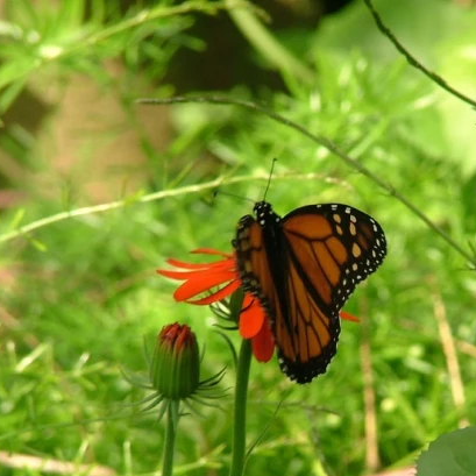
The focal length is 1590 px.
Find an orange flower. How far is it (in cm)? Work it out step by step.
Location: (222, 291)
Edge pixels: (169, 261), (357, 321)
Apparent size = sqrt((357 - 169)^2 + (321 - 261)^2) = 197 px
Physical size: about 6.4 cm
Depth = focal length * physical size / apparent size = 1590 * 6.4 / 197 = 51.7 cm
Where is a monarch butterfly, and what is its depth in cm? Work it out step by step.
Location: (305, 276)
Edge pixels: (296, 381), (314, 206)
Apparent size = sqrt((314 - 296)^2 + (381 - 206)^2) = 176 px
Physical size: about 6.1 cm
Depth = focal length * physical size / apparent size = 1590 * 6.1 / 176 = 55.1 cm
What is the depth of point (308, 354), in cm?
53.7
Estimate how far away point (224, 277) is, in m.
0.522
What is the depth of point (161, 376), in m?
0.522
